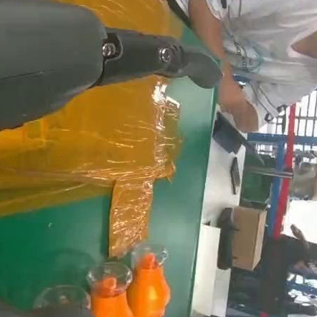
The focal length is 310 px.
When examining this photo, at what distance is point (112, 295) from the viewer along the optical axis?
0.39m

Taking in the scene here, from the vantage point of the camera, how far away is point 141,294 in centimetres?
46.6

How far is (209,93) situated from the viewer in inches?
31.67

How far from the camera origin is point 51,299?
0.34 meters
